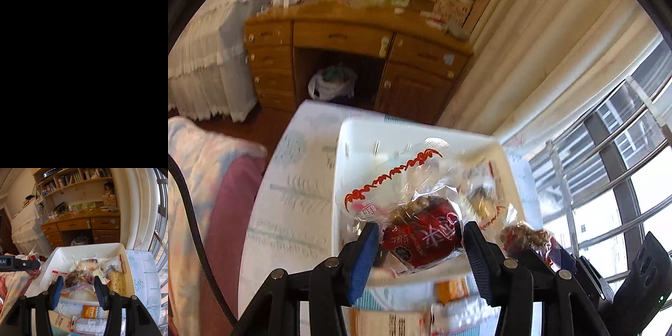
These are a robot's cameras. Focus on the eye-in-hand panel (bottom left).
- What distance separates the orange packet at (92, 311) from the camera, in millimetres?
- It's about 204 mm away.
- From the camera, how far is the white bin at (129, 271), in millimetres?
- Estimated at 226 mm.
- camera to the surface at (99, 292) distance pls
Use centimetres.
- Approximately 8.8 cm.
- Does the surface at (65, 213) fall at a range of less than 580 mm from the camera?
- No
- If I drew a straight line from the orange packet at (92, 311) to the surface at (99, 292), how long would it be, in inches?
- About 7.3 in apart.
